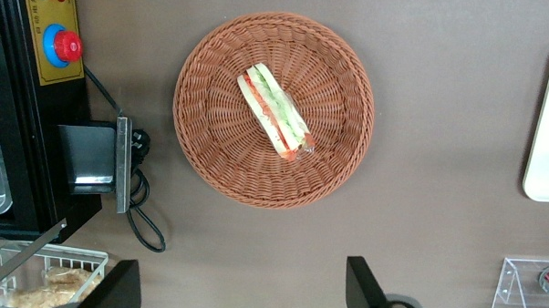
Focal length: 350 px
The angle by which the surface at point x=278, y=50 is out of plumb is 90 degrees.
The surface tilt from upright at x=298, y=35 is 27 degrees.
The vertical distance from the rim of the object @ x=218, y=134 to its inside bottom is 1.7 inches.
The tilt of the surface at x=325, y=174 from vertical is 39 degrees.
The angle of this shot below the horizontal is 71 degrees.
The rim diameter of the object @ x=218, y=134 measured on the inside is 10.9 inches.
